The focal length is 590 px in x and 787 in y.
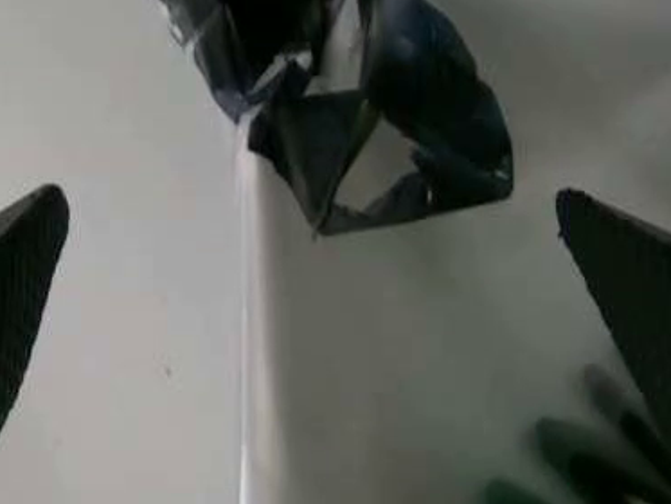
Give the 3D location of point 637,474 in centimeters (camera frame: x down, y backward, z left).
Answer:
(4.1, -16.1, -7.4)

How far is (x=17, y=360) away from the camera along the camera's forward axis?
0.094 meters

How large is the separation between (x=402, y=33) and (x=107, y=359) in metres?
0.185

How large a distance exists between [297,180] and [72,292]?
0.144 m

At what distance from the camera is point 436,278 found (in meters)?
0.162

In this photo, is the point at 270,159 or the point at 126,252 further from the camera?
the point at 126,252

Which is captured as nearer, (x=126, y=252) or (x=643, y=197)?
(x=643, y=197)

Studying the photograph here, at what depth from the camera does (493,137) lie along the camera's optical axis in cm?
11.9

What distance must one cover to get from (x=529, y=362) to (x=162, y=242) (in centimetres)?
12.6

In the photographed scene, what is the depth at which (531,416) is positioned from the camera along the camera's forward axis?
0.555 feet

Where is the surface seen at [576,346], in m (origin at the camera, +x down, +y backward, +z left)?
(0.017, -0.158, -0.059)

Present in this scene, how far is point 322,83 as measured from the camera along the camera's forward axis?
15.7 cm

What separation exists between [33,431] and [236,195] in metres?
0.177

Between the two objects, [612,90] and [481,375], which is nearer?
[612,90]

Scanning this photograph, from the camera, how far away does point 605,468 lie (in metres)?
0.165

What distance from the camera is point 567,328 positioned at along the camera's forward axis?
157 millimetres

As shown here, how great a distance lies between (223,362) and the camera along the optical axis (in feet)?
0.709

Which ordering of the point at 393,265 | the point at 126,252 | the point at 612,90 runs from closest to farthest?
the point at 612,90 → the point at 393,265 → the point at 126,252

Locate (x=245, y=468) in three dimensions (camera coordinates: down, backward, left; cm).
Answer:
(6.2, -22.6, 3.6)

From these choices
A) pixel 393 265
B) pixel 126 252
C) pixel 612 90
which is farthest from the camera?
pixel 126 252

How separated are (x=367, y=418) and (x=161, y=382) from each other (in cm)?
9.9

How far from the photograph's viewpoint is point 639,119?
0.129 m

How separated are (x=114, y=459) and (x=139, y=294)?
76mm
